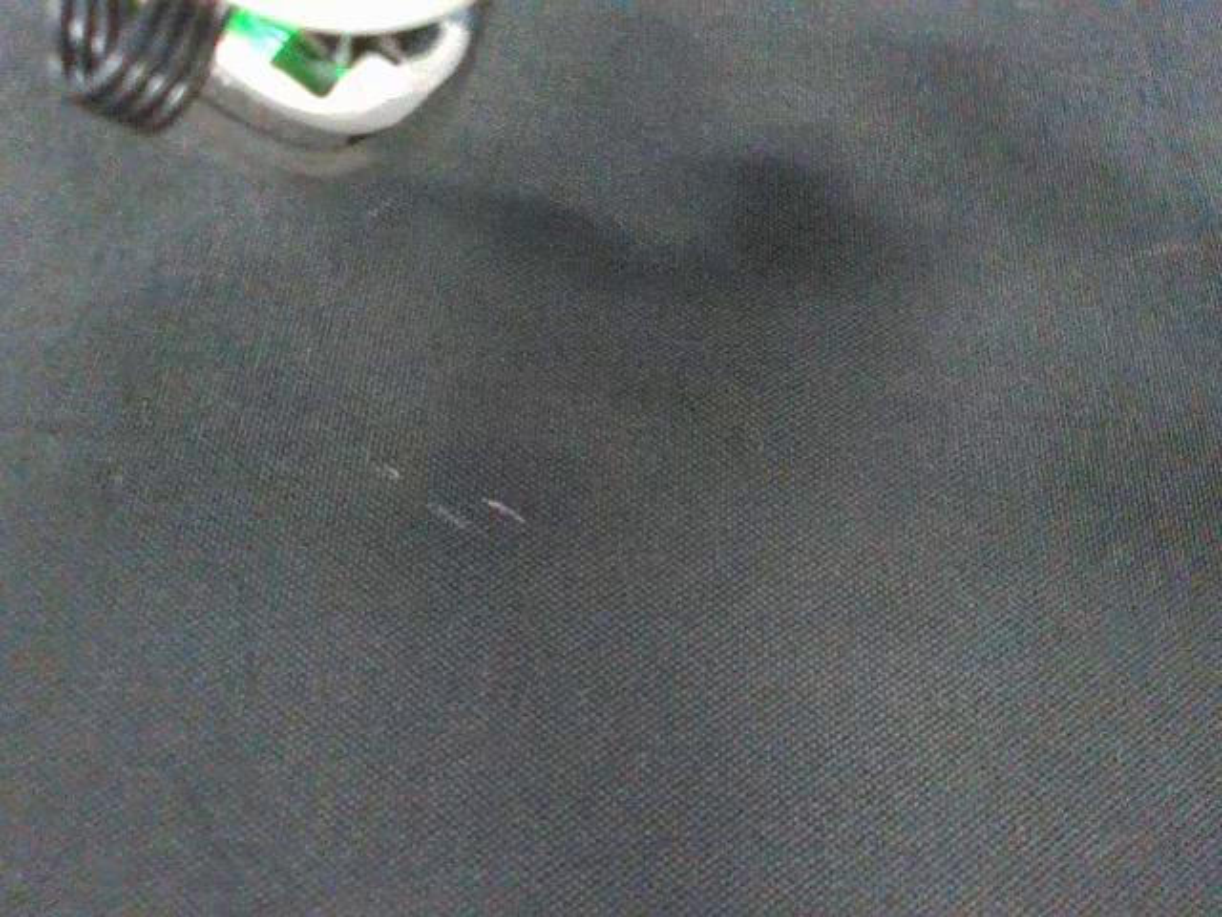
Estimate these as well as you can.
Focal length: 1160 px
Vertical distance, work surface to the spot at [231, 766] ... 0.0 centimeters
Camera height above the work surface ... 12.8 centimeters
